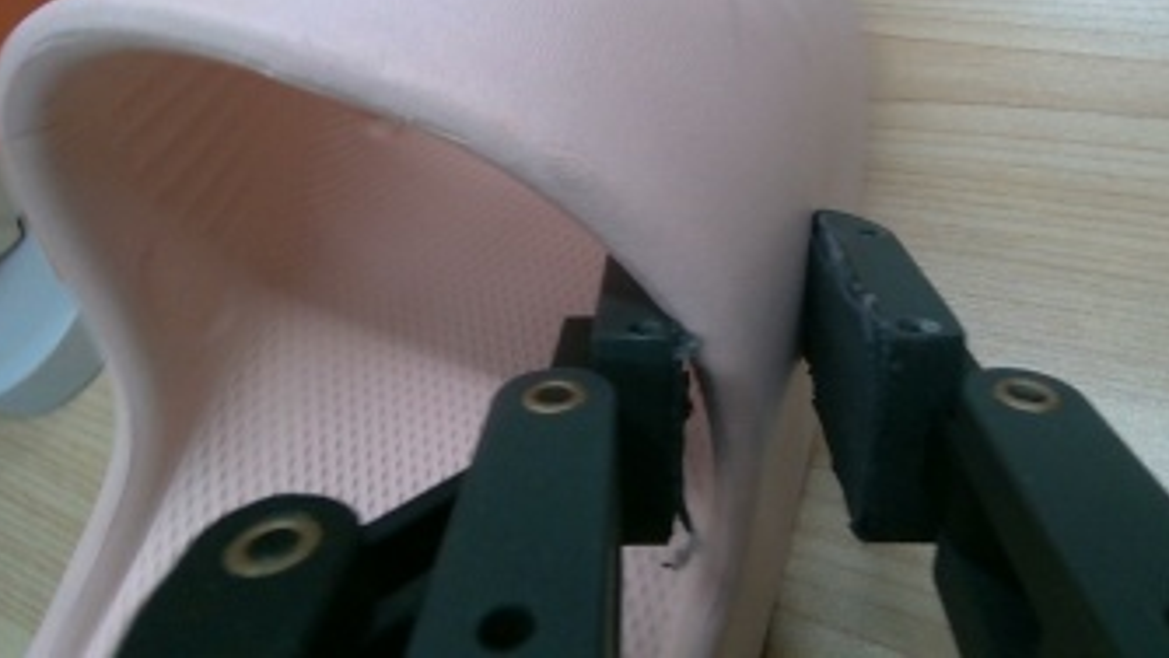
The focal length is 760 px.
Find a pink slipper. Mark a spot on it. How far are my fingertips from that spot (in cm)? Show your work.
Where the fingertips would meet: pixel (744, 281), depth ≈ 11.2 cm
Pink slipper: pixel (470, 68), depth ≈ 7.7 cm
Ahead = object depth - fingertip depth = 7.7 - 11.2 = -3.5 cm
Right of the fingertips ≈ -3.0 cm
Down from the fingertips ≈ -2.4 cm
Straight-line distance = sqrt(ahead^2 + right^2 + down^2) = sqrt((-3.5)^2 + (-3.0)^2 + (-2.4)^2) = 5.2 cm
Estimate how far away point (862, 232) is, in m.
0.09
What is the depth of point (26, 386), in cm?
17.1
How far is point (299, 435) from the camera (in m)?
0.13
